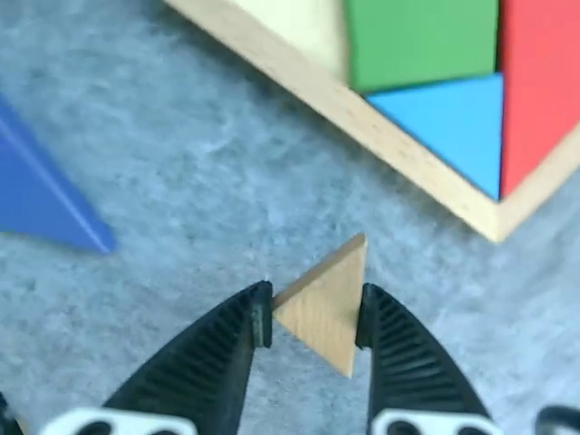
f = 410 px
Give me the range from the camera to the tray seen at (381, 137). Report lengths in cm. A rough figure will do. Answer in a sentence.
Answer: That's 11 cm.
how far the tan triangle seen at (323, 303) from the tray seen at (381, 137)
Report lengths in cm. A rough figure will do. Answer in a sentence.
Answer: I'd say 5 cm.
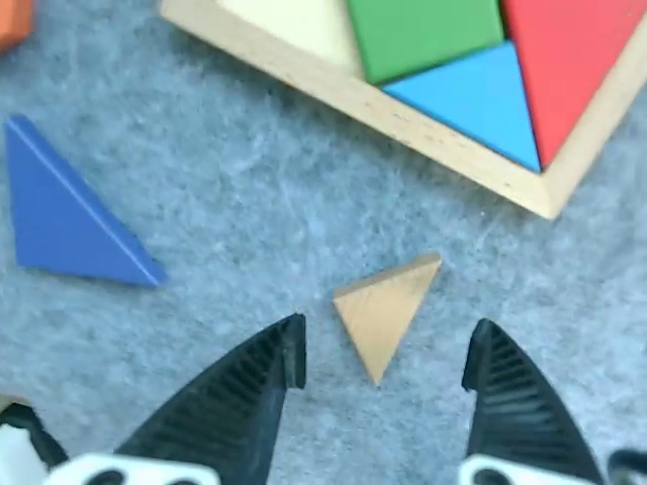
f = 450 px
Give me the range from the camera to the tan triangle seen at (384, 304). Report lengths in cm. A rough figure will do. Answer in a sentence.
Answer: That's 14 cm.
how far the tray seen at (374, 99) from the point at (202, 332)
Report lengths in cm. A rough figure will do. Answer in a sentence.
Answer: I'd say 9 cm.
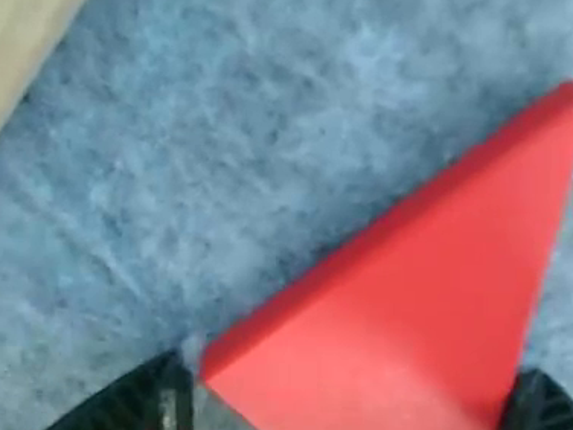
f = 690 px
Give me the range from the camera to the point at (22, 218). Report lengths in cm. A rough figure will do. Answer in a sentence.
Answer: That's 10 cm.
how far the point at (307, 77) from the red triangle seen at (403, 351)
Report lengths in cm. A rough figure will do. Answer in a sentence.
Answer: I'd say 4 cm.
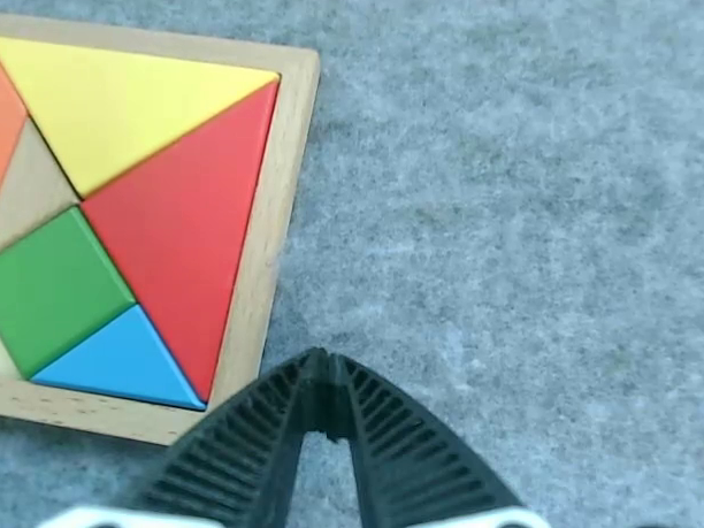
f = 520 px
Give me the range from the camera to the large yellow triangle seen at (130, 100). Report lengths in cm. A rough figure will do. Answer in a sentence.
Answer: That's 16 cm.
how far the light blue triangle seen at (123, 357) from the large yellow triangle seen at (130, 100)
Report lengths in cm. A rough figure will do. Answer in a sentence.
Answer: I'd say 8 cm.
